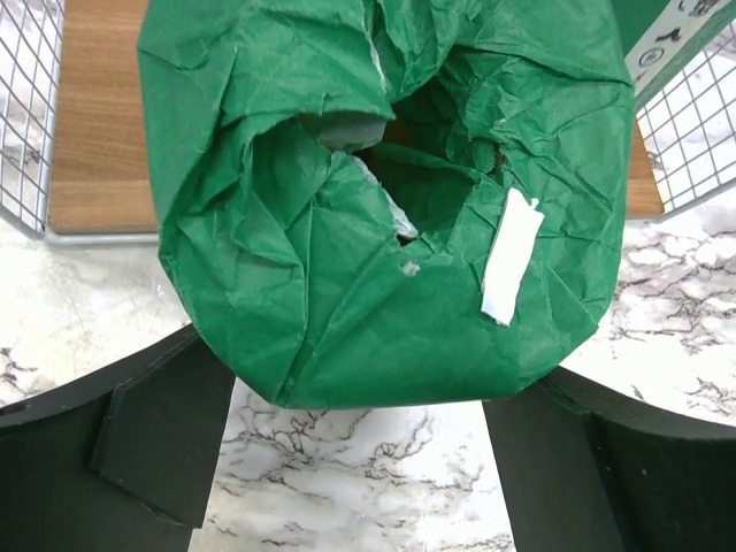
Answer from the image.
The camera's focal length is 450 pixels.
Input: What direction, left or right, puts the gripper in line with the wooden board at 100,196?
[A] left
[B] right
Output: A
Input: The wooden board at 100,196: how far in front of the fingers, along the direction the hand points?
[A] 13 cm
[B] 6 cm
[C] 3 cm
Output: B
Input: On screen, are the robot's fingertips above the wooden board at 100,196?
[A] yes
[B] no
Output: B
